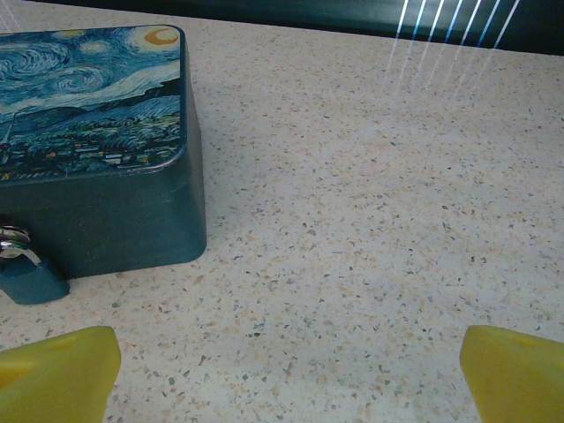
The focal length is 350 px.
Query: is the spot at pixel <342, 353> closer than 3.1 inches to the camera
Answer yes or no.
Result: No.
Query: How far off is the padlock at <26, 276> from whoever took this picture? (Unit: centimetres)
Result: About 16.0 centimetres from the camera.
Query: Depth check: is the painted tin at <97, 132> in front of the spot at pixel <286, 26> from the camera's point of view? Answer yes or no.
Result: Yes.
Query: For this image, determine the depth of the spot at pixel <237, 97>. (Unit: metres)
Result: I'd estimate 0.299 metres.
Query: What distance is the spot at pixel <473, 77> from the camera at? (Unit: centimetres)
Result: Approximately 33.1 centimetres.
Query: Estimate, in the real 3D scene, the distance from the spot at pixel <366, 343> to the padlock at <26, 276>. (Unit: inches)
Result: ~6.5 inches
